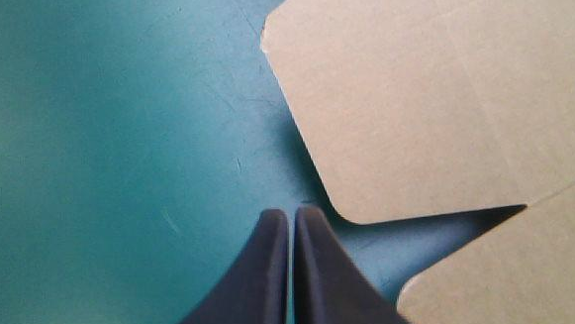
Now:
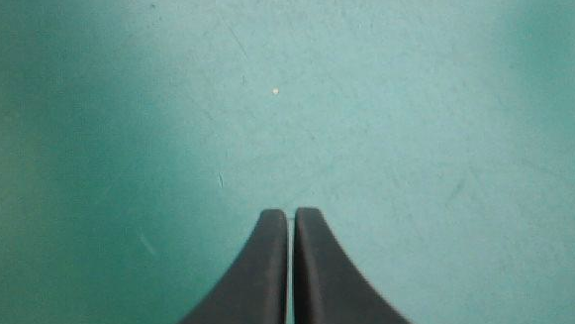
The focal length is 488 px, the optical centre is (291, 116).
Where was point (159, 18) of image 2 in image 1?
[179, 8]
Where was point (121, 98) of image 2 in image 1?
[144, 86]
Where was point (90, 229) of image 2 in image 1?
[118, 209]
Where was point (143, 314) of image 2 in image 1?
[169, 288]
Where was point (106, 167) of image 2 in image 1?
[131, 152]
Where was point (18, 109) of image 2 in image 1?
[47, 95]
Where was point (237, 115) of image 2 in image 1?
[254, 103]
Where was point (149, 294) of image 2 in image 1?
[174, 270]
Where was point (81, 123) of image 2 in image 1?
[107, 109]
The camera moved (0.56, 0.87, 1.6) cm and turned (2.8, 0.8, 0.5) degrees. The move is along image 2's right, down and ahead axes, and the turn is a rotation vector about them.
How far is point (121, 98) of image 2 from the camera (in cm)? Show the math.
In image 1: (144, 86)
Lens distortion: small
With the camera's turn undone = (144, 86) rotated by (-2.8, -0.8, -0.5) degrees = (137, 111)
Disparity in x = 137 - 121 = 16 px
Pixels from centre = 137 - 291 = -154 px
Depth = (focal length * move right - pixels from centre * move ahead) / disparity = (488 * 0.56 - (-154) * 1.6) / 16 = (273.28 - (-246.4)) / 16 = 519.68 / 16 = 32.5 cm
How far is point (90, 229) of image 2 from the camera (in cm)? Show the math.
In image 1: (118, 209)
Lens distortion: small
With the camera's turn undone = (118, 209) rotated by (-2.8, -0.8, -0.5) degrees = (109, 236)
Disparity in x = 109 - 90 = 19 px
Pixels from centre = 109 - 291 = -182 px
Depth = (focal length * move right - pixels from centre * move ahead) / disparity = (488 * 0.56 - (-182) * 1.6) / 19 = (273.28 - (-291.2)) / 19 = 564.48 / 19 = 29.7 cm
